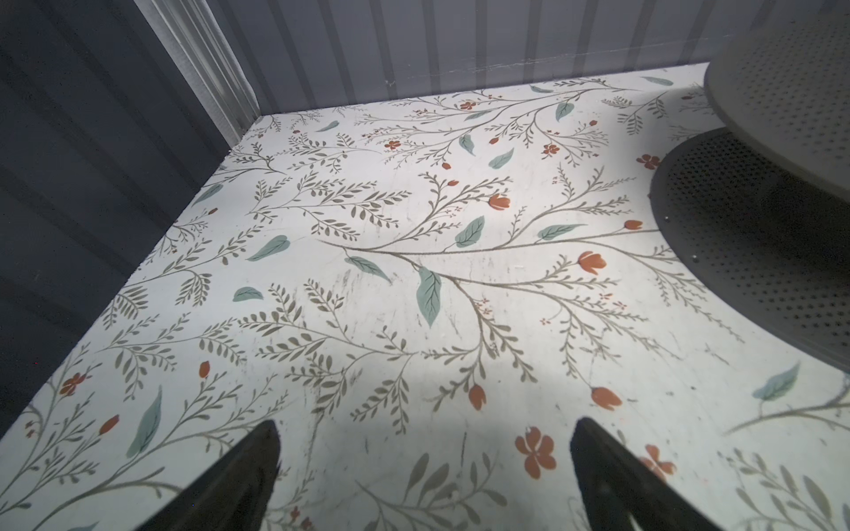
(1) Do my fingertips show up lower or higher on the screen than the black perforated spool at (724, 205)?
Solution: lower
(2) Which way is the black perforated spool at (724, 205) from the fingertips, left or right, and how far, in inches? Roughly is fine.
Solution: 8 inches to the right
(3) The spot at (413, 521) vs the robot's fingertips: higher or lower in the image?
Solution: lower
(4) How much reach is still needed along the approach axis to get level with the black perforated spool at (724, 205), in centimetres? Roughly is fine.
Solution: 12 centimetres
